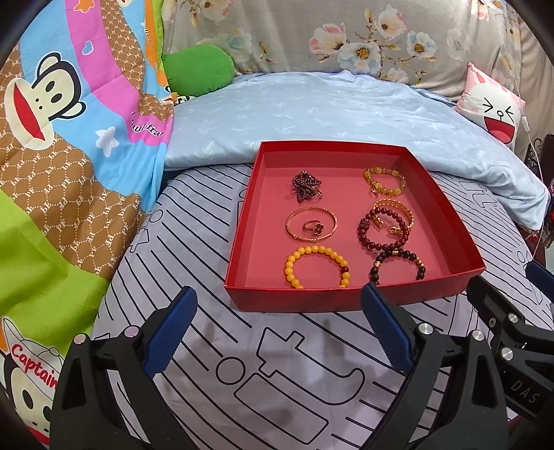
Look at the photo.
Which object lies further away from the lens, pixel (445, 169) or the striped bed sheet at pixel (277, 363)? pixel (445, 169)
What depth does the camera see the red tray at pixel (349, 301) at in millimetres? 154
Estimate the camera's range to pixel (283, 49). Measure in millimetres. 746
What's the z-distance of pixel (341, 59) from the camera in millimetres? 760
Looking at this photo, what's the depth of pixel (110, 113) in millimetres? 280
